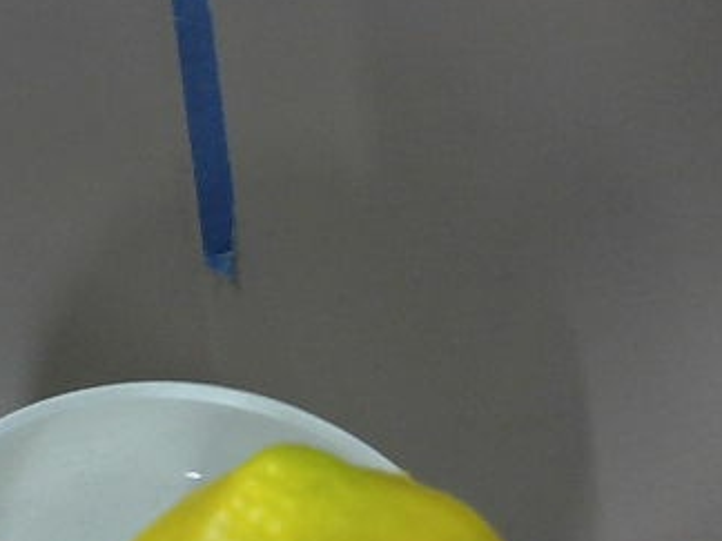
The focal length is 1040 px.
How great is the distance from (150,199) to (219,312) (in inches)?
1.42

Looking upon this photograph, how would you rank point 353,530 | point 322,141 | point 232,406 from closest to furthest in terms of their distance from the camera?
point 353,530 → point 232,406 → point 322,141

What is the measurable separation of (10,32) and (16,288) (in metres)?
0.07

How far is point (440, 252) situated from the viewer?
0.921 feet

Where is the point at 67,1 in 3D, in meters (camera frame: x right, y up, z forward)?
(-0.078, 0.072, 0.273)

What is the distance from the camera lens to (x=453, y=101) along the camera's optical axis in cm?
27.7

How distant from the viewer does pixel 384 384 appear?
0.28 m

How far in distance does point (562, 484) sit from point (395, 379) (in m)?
0.05

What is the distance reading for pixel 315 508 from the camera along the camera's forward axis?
11.7 centimetres

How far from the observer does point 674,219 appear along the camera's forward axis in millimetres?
281

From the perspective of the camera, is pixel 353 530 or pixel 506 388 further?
pixel 506 388

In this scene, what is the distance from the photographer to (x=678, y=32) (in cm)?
27.8

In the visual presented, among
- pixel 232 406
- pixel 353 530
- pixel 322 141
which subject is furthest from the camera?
pixel 322 141

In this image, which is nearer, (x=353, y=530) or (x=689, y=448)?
(x=353, y=530)

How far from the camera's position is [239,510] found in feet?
0.38

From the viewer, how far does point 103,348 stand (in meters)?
0.28

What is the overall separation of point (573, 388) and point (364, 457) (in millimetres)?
60

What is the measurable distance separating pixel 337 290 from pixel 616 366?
0.250 ft

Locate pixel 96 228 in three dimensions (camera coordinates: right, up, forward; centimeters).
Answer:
(-7.2, 1.2, 27.8)

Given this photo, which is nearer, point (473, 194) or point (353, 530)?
point (353, 530)

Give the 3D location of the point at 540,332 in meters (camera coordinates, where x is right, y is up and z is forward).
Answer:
(0.047, -0.017, 0.283)

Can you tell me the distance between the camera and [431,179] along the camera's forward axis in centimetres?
27.9

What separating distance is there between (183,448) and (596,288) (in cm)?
11.6
